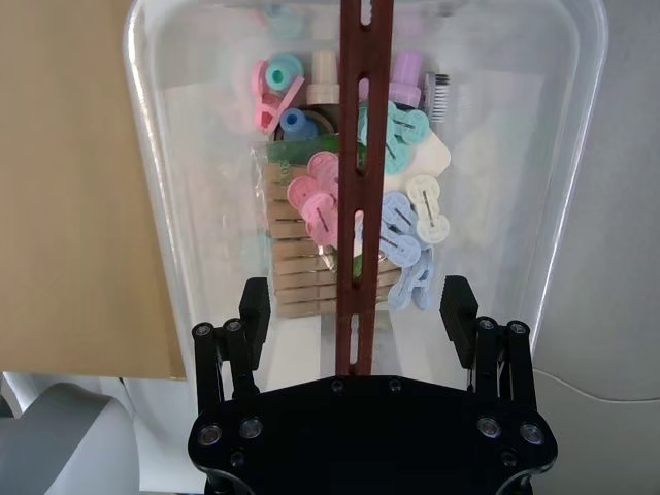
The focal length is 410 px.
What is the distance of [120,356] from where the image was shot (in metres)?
0.473

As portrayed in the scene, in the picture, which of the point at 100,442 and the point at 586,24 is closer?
the point at 586,24

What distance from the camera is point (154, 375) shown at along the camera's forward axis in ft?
1.591

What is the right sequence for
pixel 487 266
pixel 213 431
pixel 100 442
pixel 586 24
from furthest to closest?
pixel 100 442 > pixel 487 266 > pixel 586 24 > pixel 213 431

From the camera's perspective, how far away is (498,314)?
412 millimetres

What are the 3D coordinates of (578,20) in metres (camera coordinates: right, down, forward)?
(0.192, -0.175, 0.308)

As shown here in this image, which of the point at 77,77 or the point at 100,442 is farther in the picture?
the point at 100,442

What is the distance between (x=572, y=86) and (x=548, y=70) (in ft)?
0.083

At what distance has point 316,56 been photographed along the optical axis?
308 mm

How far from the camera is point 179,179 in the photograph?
14.61 inches

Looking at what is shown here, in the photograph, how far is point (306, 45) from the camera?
0.309 m

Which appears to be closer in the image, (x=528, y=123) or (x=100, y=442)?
(x=528, y=123)

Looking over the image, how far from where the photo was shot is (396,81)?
0.312m

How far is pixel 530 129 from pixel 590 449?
131.5 cm

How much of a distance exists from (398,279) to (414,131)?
126mm

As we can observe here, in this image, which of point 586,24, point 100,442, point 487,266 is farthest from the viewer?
point 100,442

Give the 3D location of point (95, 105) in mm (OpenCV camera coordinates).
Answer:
(-206, -126, 355)

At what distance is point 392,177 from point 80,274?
0.341 m

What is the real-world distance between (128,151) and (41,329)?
24.7 cm

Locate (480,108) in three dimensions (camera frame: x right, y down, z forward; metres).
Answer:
(0.124, -0.113, 0.329)

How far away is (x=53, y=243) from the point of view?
1.354 feet

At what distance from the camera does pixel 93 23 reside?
0.327 meters

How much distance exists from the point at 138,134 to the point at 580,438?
1.440 metres
